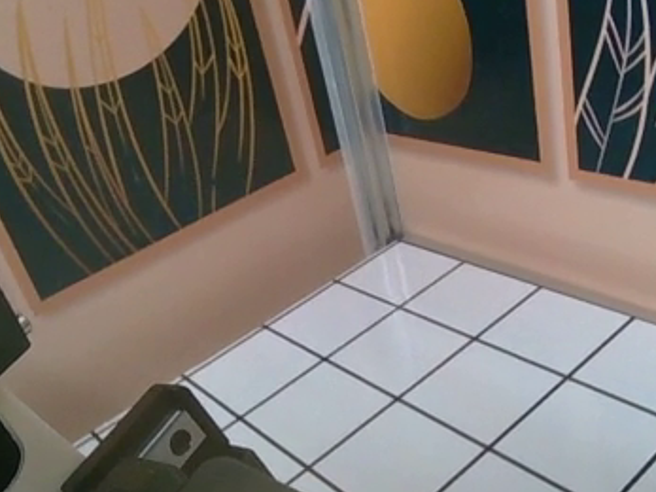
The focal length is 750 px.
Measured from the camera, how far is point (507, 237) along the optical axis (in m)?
0.791

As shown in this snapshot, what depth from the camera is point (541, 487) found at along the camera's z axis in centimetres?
51.1

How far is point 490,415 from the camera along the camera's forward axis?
587 millimetres

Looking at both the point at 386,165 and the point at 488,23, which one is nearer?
the point at 488,23

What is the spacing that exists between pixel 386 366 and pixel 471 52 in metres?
0.307

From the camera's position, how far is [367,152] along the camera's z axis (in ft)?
2.890

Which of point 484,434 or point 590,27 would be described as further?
point 590,27

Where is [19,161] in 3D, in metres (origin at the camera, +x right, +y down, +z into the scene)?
(-0.271, -0.074, 0.665)

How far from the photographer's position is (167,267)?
30.43 inches

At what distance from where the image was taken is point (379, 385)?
653 millimetres

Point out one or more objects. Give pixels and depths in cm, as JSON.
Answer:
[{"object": "metal post", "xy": [337, 23], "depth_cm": 81.6}]

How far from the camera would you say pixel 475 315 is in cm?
71.3

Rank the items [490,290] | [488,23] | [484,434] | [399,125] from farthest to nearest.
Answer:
[399,125] > [490,290] > [488,23] > [484,434]

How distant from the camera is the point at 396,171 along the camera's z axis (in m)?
0.891

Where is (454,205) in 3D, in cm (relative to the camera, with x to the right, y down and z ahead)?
(14.1, -4.4, 83.4)

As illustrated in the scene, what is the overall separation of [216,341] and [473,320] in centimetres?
28.5

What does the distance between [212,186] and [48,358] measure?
9.36 inches

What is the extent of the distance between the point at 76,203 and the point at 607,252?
1.635ft
